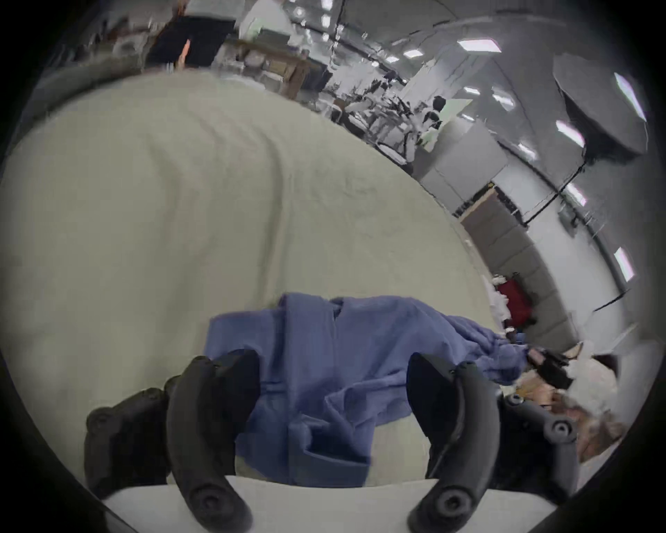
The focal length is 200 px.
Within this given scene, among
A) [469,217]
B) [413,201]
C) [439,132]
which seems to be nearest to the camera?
[413,201]

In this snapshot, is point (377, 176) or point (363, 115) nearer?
point (377, 176)

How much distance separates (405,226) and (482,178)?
3.558 meters

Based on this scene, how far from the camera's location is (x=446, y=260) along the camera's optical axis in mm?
490

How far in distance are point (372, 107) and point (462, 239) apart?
329.6cm

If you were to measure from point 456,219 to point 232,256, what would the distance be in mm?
1414

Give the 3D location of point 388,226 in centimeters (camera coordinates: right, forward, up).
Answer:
(10.5, 36.5, 7.8)

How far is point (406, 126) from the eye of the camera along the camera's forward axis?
266.4 centimetres

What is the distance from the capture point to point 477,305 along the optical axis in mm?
481

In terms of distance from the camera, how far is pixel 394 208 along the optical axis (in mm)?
452

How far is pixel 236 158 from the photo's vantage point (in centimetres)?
22.7

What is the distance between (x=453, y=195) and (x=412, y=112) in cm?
164.7

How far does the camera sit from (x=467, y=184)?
274.2 cm

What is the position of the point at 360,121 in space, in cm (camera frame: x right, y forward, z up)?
(47.5, 290.8, 260.3)

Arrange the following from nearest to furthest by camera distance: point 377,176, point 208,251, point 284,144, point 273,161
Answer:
1. point 208,251
2. point 273,161
3. point 284,144
4. point 377,176

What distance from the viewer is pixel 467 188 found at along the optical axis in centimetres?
279.7

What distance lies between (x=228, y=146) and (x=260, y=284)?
22.9 centimetres

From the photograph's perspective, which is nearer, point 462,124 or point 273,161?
point 273,161

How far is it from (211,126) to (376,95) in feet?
11.637

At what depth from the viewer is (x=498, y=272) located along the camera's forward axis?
0.909 meters

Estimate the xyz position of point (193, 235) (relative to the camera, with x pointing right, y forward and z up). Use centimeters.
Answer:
(-11.9, 14.0, 2.6)

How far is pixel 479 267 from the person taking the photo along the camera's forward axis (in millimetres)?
806

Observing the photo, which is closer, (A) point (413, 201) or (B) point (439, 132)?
(A) point (413, 201)
